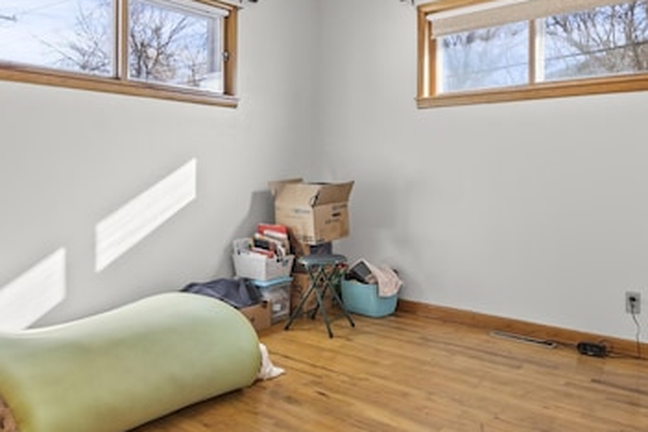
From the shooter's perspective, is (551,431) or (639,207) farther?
(639,207)

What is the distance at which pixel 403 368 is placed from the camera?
3.28 meters

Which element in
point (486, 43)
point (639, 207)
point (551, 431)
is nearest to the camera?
point (551, 431)

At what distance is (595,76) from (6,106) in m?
3.17

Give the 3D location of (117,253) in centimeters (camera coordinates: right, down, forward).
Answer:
(-117, 21, 361)

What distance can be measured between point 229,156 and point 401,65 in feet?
4.45

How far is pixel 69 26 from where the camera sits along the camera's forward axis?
3422 mm

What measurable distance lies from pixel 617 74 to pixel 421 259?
1.71m

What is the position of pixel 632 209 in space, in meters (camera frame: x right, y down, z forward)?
(1.70, -0.04, 3.34)

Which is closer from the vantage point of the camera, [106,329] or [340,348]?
[106,329]

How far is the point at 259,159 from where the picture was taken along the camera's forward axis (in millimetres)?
4453

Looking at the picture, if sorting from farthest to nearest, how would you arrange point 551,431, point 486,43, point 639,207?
point 486,43 > point 639,207 > point 551,431

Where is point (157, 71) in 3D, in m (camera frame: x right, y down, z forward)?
(-1.03, -0.90, 3.86)

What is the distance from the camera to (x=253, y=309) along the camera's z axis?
3.94 m

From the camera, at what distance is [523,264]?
3.78 m

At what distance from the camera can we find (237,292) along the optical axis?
397cm

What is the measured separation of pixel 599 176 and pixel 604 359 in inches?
39.6

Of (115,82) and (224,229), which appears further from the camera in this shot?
(224,229)

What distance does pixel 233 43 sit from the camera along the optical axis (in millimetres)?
4218

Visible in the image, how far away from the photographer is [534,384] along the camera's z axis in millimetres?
3024

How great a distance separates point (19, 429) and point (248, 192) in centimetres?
239

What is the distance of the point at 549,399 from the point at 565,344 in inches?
33.0

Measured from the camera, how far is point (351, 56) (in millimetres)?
4617
